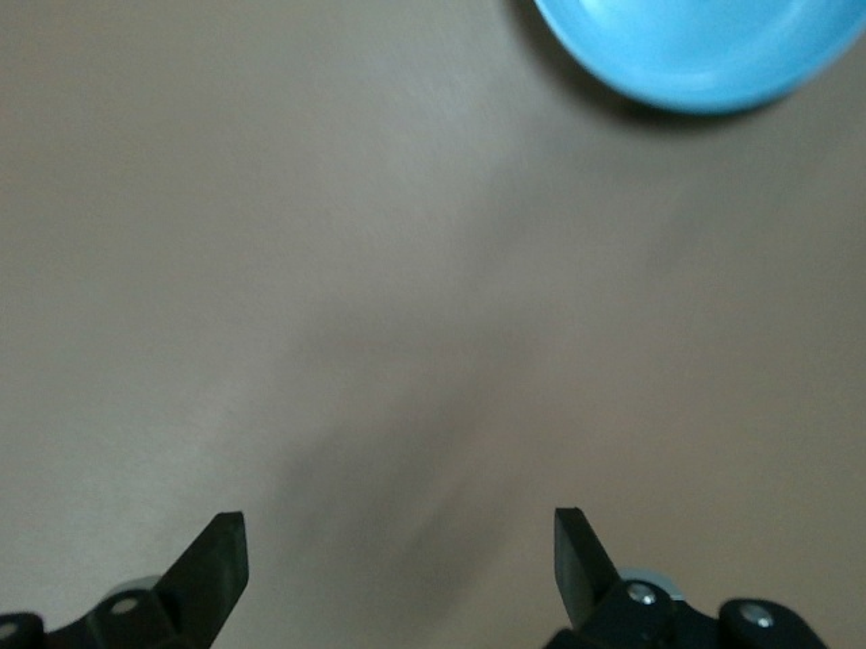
<question>How much space is there between your fingertips and the blue plate at (678, 54)?
Options: 6 in | 11 in</question>
<answer>11 in</answer>
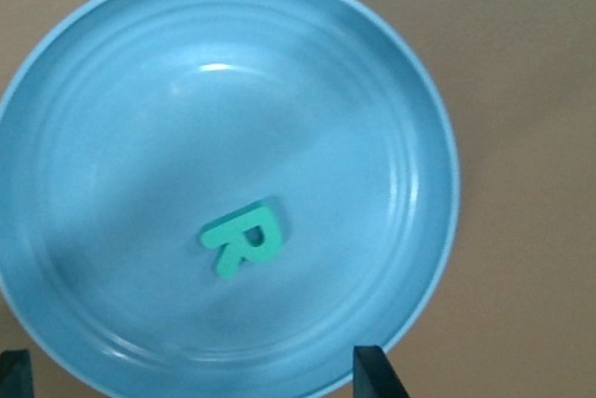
<question>How much space is there between your fingertips and the blue plate at (219, 185)? A rough figure will do.</question>
<answer>4 in</answer>
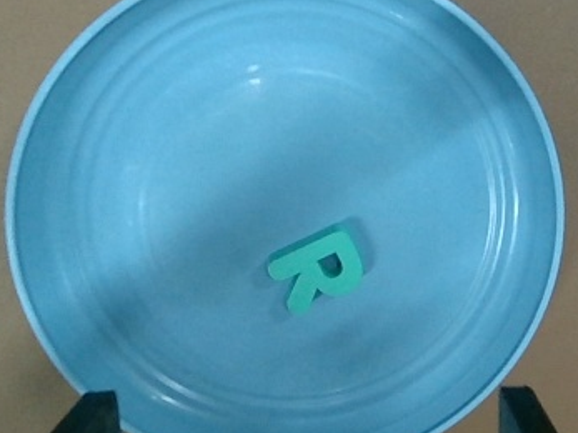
<question>How much space is there between your fingertips and the blue plate at (285, 209)?
Options: 6 in | 3 in | 4 in</question>
<answer>4 in</answer>
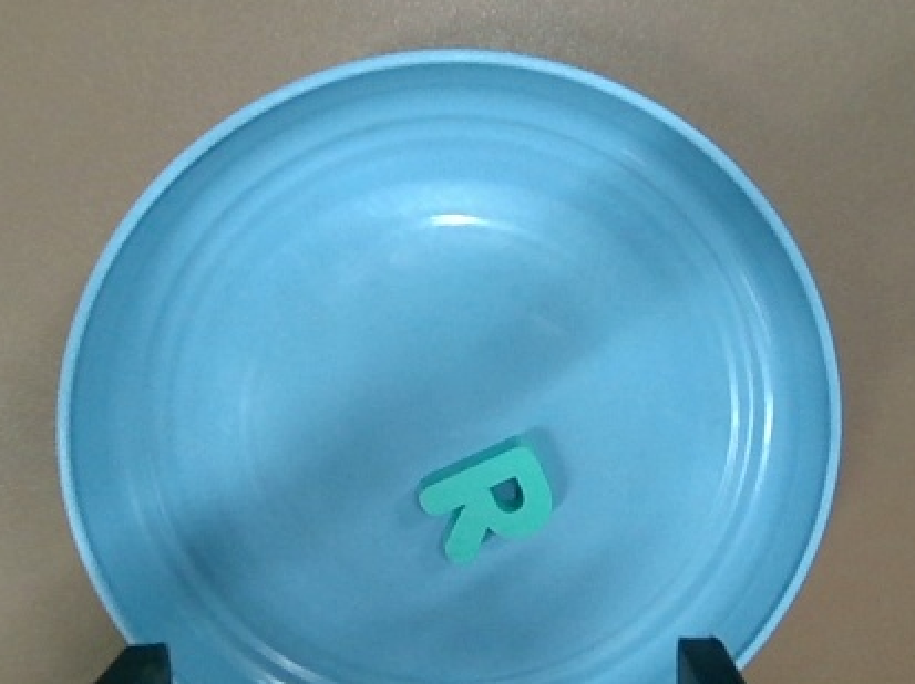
<question>How much space is there between your fingertips and the blue plate at (450, 379)?
Options: 2 in | 6 in | 3 in</question>
<answer>3 in</answer>
